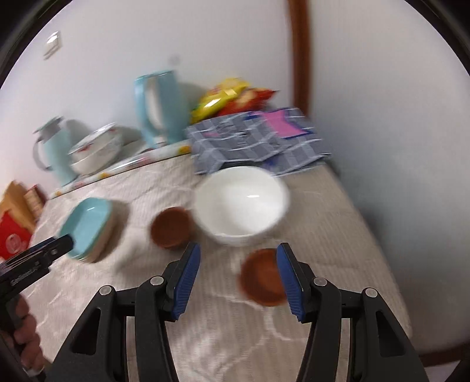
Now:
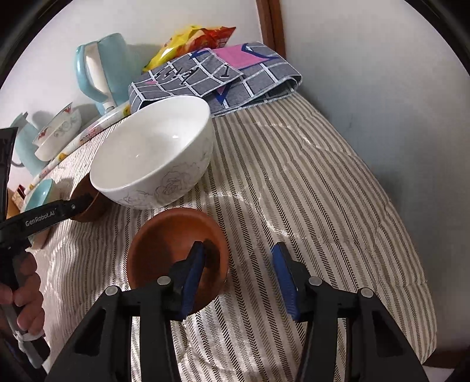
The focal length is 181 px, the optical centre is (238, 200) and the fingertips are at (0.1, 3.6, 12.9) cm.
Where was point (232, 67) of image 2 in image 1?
[281, 136]
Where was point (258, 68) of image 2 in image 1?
[299, 139]
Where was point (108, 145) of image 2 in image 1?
[201, 196]
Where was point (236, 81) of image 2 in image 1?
[285, 150]
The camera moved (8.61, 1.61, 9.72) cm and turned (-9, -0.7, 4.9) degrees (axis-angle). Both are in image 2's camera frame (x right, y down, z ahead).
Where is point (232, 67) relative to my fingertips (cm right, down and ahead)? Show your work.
Same point in image 1: (281, 136)
Lens distortion: too large to triangulate
Depth ≈ 22.6 cm
Right of the camera ≈ -1.0 cm
Down from the camera ≈ -20.7 cm
From the fingertips = (right, down, depth) - fingertips = (-1.0, -20.7, 22.6) - (0.1, 3.6, 12.9) = (-1.1, -24.3, 9.7) cm
Is that point where the fingertips would close? no
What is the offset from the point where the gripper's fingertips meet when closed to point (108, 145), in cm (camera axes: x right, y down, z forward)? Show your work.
Same point in image 1: (201, 196)
Lens distortion: too large to triangulate
Depth ≈ 14.5 cm
Right of the camera ≈ -13.5 cm
Down from the camera ≈ -5.6 cm
From the fingertips = (right, down, depth) - fingertips = (-13.5, -5.6, 14.5) - (0.1, 3.6, 12.9) = (-13.6, -9.2, 1.6) cm
Is that point where the fingertips would close? no
